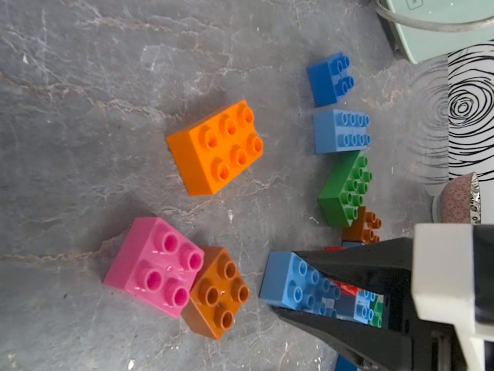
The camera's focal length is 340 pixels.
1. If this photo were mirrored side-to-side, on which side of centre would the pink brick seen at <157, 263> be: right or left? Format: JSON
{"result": "right"}
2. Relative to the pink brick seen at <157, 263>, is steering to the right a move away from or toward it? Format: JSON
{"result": "away from"}
